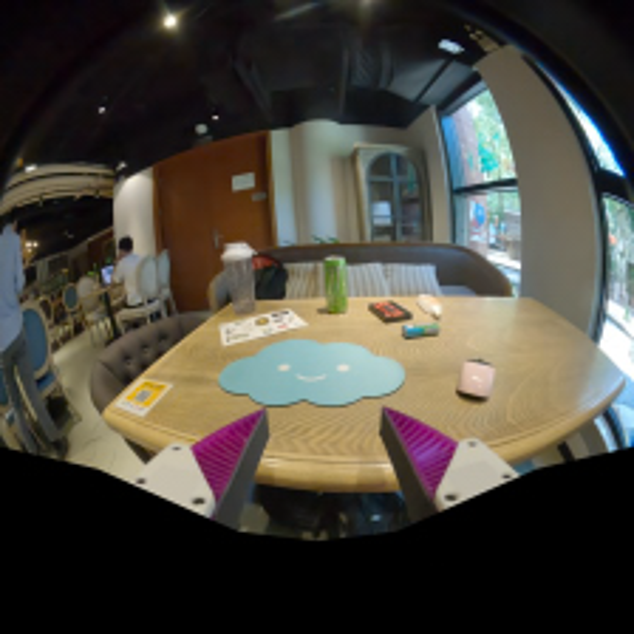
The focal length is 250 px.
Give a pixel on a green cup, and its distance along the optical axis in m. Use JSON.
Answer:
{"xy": [335, 284], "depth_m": 0.656}

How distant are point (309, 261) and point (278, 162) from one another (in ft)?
6.276

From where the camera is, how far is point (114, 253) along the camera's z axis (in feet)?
10.088

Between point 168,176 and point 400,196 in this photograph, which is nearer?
point 400,196

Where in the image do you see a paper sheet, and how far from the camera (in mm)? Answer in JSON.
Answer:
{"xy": [261, 326], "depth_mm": 639}

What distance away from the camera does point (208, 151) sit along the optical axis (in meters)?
2.704

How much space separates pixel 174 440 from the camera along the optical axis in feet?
0.888

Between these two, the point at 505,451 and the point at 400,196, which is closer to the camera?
the point at 505,451

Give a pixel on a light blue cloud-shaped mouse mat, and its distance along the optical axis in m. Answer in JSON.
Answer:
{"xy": [309, 375], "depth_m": 0.414}

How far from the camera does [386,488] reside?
0.207 meters

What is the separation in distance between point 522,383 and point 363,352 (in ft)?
1.036

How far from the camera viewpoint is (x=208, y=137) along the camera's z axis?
251.6cm

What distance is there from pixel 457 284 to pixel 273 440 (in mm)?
1624

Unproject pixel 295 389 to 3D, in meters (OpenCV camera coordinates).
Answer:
(-0.034, 0.114, 0.378)

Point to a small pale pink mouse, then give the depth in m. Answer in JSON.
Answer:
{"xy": [476, 375], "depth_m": 0.308}

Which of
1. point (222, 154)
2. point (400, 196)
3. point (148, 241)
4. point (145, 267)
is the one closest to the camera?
point (145, 267)

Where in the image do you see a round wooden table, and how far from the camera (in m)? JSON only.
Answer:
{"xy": [171, 425], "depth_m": 0.297}

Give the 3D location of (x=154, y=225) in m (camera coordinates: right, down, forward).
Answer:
(-2.460, -1.377, 2.938)

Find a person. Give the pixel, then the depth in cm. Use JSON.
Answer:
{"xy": [128, 273], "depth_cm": 197.5}

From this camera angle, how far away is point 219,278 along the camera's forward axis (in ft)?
4.980

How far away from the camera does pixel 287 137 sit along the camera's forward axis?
2616mm

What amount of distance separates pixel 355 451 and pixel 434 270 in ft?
4.873

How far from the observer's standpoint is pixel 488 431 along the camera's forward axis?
23.4 cm
